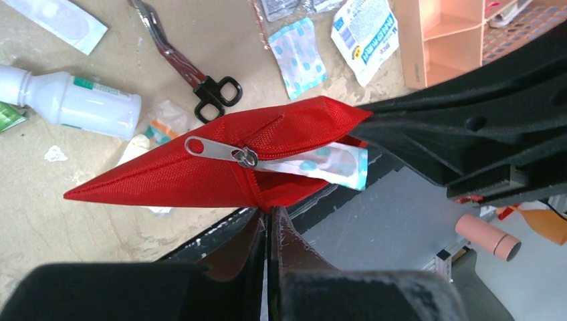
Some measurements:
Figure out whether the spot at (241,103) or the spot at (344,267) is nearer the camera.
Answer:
spot at (241,103)
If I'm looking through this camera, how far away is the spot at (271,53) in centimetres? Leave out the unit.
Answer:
34.9
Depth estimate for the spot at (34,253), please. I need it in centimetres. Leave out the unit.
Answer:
30.4
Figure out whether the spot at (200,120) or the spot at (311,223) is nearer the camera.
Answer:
spot at (200,120)
